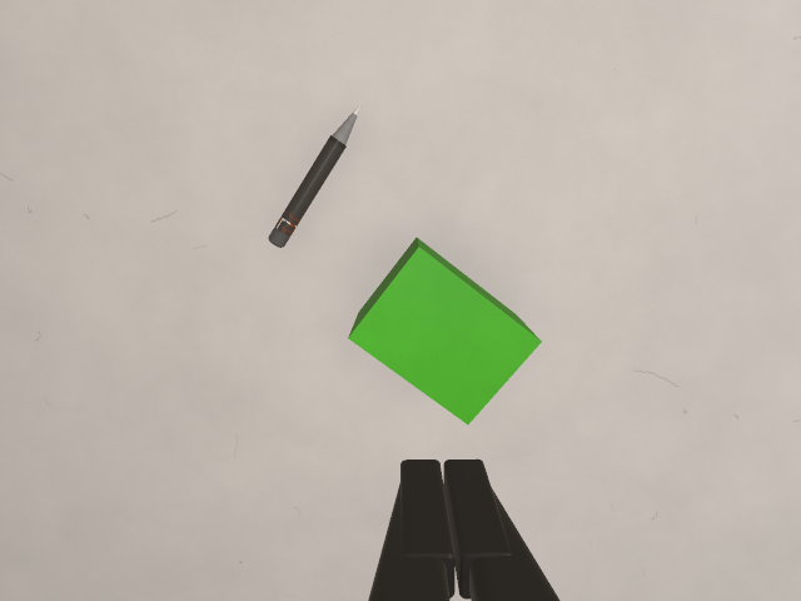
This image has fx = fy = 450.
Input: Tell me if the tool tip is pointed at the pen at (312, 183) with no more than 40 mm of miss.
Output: nope
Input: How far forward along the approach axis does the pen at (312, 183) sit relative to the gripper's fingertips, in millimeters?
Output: 141 mm
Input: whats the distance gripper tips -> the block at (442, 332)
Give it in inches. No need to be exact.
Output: 4 in
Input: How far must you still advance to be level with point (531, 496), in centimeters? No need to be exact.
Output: 15 cm
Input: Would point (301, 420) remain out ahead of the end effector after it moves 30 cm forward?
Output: nope
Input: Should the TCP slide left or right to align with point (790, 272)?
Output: right
